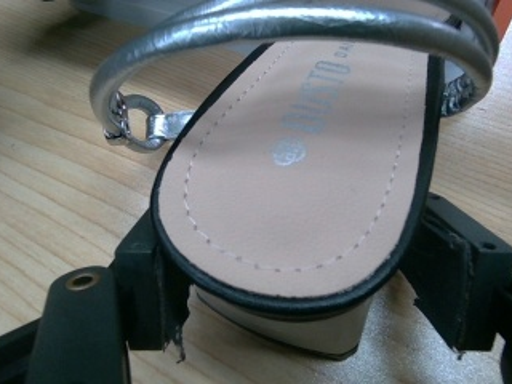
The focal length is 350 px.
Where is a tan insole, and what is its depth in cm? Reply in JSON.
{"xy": [288, 180], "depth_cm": 7.0}
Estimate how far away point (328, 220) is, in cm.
6.3
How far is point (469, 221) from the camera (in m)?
0.072
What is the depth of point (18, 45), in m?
0.189
